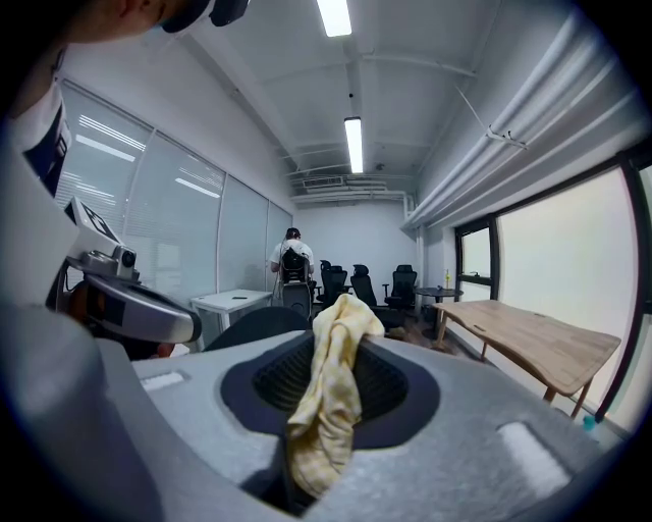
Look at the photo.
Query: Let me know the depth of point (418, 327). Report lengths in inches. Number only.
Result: 104.2
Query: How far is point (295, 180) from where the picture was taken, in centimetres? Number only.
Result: 386.5
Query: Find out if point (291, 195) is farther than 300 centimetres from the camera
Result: Yes.
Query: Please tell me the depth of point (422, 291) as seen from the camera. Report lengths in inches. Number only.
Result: 96.2
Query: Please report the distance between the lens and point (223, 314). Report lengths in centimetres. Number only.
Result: 132.3
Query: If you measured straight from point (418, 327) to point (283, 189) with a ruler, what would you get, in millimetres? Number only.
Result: 4446
